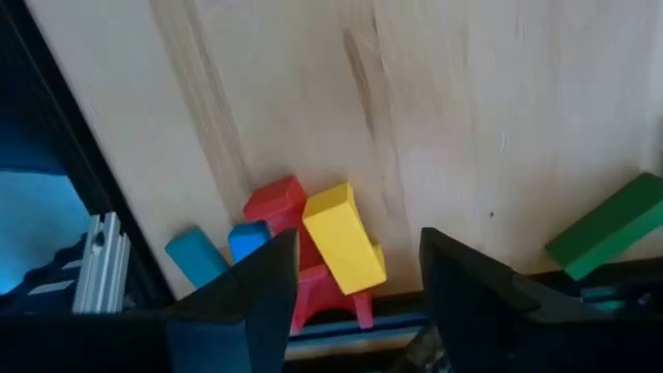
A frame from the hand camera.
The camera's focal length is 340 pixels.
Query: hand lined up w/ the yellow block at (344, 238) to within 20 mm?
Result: No
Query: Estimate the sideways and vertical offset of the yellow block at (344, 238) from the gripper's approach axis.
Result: Left: 3 mm and down: 42 mm
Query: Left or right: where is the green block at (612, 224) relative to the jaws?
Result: Right
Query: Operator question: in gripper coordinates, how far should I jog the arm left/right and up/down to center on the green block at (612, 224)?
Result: Right: 156 mm and down: 36 mm
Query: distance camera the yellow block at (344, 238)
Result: 193 mm
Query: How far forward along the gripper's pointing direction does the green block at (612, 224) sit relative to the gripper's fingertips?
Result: 80 mm
